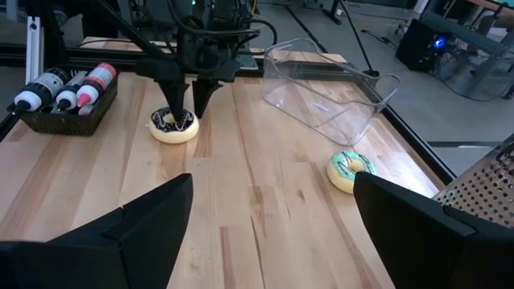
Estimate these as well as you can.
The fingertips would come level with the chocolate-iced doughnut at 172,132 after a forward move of 0.310 metres.
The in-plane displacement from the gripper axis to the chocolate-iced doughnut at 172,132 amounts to 0.149 metres to the left and 0.078 metres down.
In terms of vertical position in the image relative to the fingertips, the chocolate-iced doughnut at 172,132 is further up.
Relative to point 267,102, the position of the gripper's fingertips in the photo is lower.
